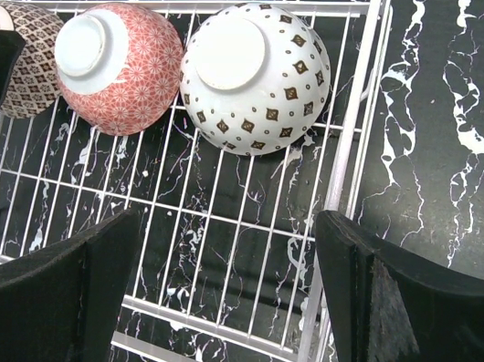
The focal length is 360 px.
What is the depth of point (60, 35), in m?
0.278
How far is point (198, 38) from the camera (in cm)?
25.2
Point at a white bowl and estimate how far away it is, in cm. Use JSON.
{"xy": [257, 67], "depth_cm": 22.0}
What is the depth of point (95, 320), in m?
0.105
